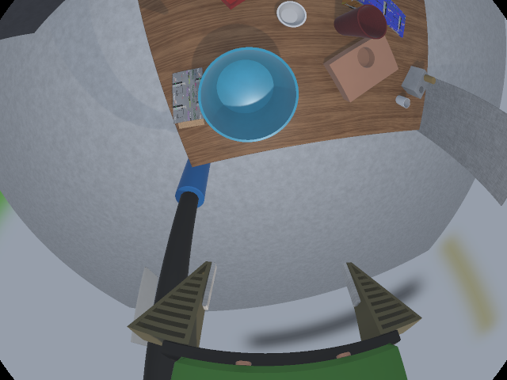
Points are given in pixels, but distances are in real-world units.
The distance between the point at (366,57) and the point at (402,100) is 16.9cm.
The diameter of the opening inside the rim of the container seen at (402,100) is 2.8cm.
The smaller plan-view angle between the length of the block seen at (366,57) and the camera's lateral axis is 40°.
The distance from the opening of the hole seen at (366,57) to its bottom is 2.2cm.
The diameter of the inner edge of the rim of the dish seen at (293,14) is 5.5cm.
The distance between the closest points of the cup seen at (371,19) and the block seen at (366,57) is 2.4cm.
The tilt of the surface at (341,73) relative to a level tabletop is 0°.
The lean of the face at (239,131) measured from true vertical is 4°.
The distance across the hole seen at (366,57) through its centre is 5.2cm.
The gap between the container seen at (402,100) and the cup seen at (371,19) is 22.9cm.
